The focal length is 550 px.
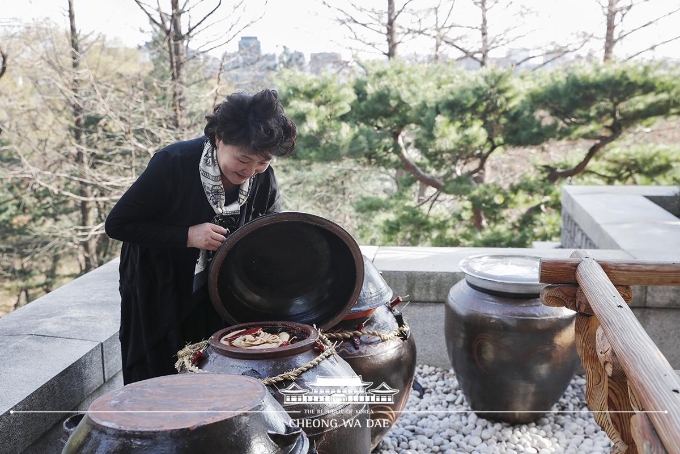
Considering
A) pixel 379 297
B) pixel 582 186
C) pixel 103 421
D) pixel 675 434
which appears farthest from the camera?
pixel 582 186

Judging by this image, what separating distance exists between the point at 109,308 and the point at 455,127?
21.1 feet

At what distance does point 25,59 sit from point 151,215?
9640mm

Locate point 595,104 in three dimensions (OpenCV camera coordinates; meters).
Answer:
(3.92, -1.87, 8.41)

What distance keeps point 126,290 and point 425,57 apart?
47.0 ft

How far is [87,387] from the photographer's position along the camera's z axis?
9.35 feet

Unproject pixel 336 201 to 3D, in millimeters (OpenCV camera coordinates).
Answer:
(-78, -627, 13648)

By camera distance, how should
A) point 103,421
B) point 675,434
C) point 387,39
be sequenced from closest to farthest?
1. point 675,434
2. point 103,421
3. point 387,39

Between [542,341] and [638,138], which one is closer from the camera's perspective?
[542,341]

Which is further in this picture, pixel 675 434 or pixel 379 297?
pixel 379 297

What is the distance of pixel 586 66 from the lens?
330 inches

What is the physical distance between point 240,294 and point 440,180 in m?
8.01

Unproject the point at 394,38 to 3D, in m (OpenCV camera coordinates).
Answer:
(1.24, -4.27, 12.43)

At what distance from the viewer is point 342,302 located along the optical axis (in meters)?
2.63

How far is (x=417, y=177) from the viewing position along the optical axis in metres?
10.0

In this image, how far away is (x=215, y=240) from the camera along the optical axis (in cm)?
235

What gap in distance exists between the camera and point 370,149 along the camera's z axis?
9.13 m

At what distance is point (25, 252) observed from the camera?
1277cm

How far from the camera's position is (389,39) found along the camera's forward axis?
12.5 m

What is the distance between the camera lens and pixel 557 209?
9.12m

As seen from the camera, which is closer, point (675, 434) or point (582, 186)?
point (675, 434)

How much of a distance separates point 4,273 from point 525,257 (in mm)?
12665

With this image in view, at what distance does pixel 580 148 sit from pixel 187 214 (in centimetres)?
1157
